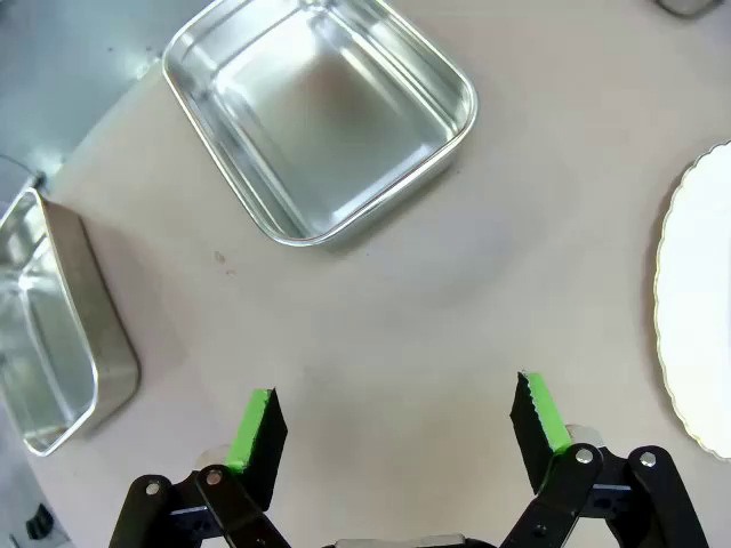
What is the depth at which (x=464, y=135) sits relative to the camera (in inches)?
7.25

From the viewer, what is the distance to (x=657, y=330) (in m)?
0.196

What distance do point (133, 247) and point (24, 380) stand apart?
15.9 centimetres

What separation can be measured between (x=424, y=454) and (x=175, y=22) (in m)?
1.868

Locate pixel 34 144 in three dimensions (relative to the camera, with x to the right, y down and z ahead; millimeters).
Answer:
(-1633, -671, 1496)

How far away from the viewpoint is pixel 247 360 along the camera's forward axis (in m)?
0.252

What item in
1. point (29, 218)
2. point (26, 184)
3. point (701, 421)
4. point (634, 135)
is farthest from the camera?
point (26, 184)

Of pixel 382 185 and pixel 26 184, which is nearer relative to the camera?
pixel 382 185

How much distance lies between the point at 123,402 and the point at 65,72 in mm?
2061

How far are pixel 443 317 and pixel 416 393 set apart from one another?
1.83 inches

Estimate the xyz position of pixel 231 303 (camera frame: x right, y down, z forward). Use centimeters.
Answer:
(-8.6, 1.5, 25.6)

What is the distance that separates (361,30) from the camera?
0.802 feet

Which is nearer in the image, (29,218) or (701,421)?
(701,421)

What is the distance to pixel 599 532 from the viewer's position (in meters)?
0.203

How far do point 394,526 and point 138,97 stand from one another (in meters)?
0.371

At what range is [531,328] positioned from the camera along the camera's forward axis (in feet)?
0.733

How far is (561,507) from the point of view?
0.073m

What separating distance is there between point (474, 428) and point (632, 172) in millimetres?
186

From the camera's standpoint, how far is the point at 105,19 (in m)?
1.358

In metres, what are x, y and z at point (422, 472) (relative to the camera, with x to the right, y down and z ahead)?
(0.034, 0.115, 0.228)

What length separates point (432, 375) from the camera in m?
0.232

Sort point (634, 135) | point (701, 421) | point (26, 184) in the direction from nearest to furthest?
point (701, 421) → point (634, 135) → point (26, 184)
